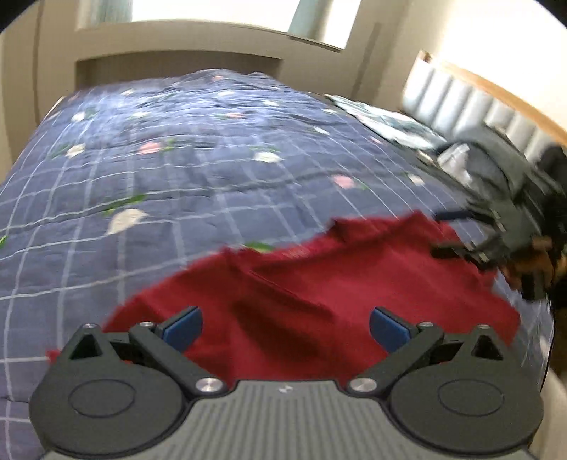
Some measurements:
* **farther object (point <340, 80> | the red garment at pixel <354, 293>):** point <340, 80>
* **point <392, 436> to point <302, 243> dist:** 274mm
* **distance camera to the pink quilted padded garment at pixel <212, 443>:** no pink quilted padded garment visible
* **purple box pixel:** no purple box visible
